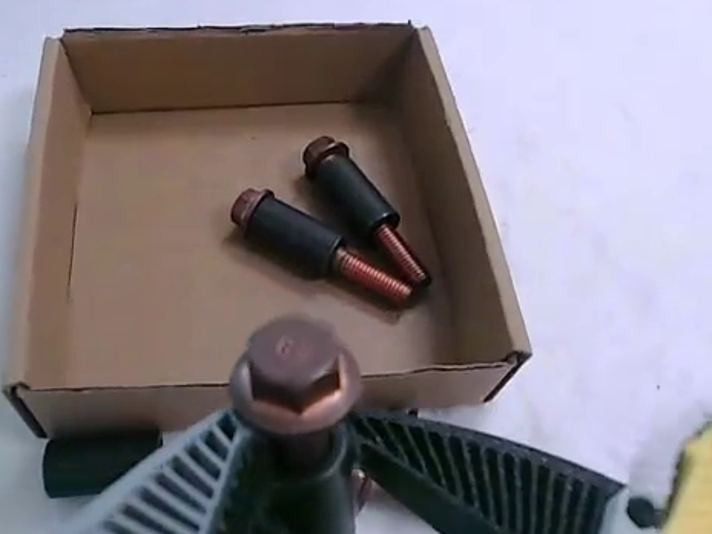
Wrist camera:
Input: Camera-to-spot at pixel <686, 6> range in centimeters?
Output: 36.3 cm.
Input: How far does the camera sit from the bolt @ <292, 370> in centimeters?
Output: 10.9 cm.
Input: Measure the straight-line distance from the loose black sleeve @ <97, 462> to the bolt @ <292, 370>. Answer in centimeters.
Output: 12.3 cm.
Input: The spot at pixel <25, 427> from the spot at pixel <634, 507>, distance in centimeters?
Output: 18.2 cm.
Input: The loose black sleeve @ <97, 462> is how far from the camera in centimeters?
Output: 20.3 cm.
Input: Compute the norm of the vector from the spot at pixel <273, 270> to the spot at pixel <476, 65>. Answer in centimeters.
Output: 14.6 cm.
